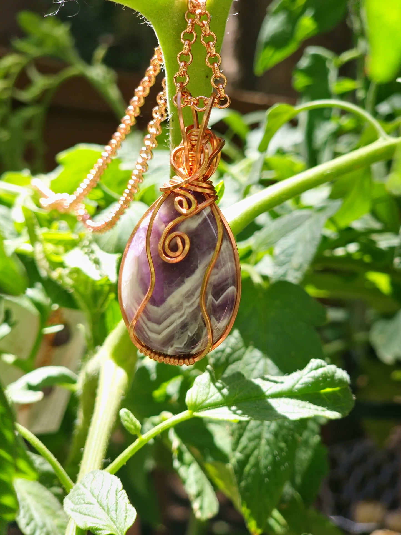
the green leaf near column 272, row 394 distance from the copper wire wrap near column 187, row 206 = 4.3 centimeters.
the green leaf near column 272, row 394 camera depth = 15.4 centimeters.
larger camera distance pixel column 57, row 437 or the copper wire wrap near column 187, row 206 = Pixel column 57, row 437.
pixel column 275, row 456 or the gold colored chain near column 109, row 153 farther away = The gold colored chain near column 109, row 153.
estimated depth of the wire wrapped pendant near column 183, row 259 = 16.1 centimeters.
depth to pixel column 73, row 173 = 23.3 centimeters.
range to pixel column 204, row 309 = 16.1 centimeters.
